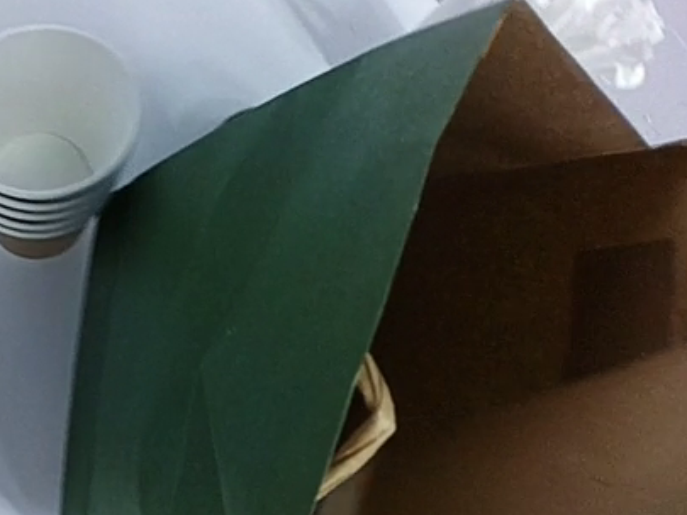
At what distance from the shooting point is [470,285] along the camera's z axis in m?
0.217

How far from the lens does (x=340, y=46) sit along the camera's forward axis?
0.494 meters

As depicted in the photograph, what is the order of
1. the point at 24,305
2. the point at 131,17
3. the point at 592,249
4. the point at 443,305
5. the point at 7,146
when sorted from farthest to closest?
the point at 131,17 → the point at 24,305 → the point at 7,146 → the point at 443,305 → the point at 592,249

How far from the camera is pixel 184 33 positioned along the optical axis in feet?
1.387

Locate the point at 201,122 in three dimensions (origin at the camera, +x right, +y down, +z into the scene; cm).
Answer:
(-10.3, -10.0, 40.7)

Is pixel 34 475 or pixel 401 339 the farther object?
pixel 34 475

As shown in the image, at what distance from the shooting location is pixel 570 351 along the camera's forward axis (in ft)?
0.616

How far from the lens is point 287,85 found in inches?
17.89

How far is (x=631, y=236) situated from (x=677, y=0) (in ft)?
1.367

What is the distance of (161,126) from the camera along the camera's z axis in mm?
392

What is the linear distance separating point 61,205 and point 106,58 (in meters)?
0.071

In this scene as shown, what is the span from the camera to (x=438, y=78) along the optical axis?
87 millimetres

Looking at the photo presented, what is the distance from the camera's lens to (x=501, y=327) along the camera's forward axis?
209 mm

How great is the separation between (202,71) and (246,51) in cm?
4.6

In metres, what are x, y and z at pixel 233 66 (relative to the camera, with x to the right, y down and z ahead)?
(-0.084, -0.152, 0.434)

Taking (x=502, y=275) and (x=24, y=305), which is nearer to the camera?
(x=502, y=275)

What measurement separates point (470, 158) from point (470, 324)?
6.3 cm

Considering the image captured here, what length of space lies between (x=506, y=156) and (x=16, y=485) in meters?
0.311

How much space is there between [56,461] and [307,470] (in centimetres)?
29.2

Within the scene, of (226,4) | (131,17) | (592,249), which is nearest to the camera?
(592,249)

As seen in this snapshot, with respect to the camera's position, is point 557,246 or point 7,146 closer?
point 557,246

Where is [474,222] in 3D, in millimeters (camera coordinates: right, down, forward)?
(49, -13, 214)

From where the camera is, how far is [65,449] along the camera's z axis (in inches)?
11.85
